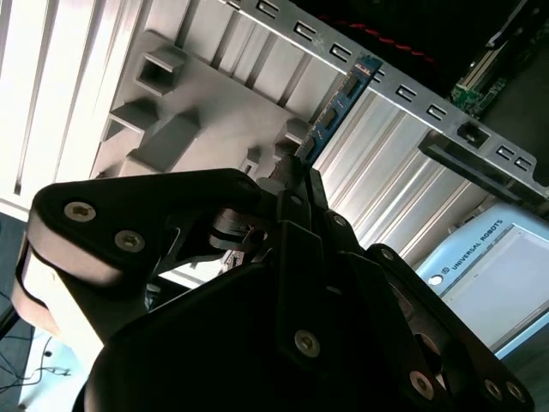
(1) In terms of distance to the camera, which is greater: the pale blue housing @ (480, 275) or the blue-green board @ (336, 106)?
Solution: pale blue housing
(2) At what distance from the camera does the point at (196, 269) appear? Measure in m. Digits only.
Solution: 0.475
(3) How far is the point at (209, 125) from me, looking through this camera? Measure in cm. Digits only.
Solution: 36.9
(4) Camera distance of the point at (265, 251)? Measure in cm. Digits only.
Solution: 10.3
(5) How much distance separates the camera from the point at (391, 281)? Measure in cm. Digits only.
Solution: 11.4
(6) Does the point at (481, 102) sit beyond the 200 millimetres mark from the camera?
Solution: Yes
